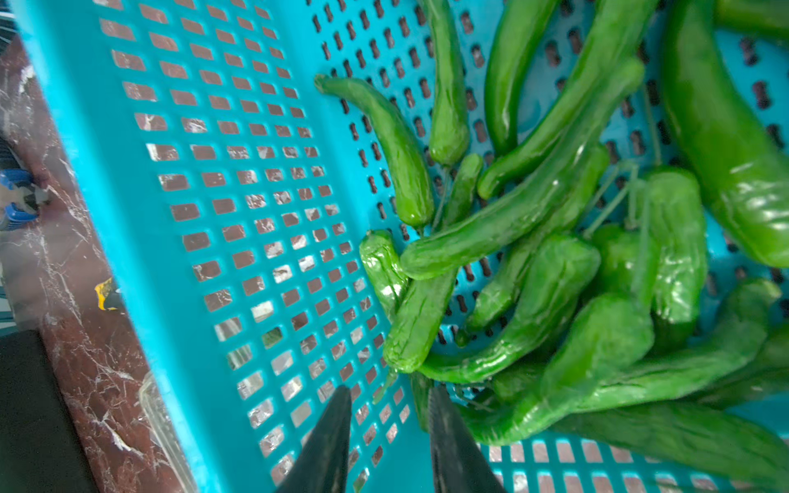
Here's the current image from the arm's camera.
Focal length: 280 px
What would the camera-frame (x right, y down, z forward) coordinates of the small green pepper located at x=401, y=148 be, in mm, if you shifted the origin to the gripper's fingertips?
(6, -93, 39)
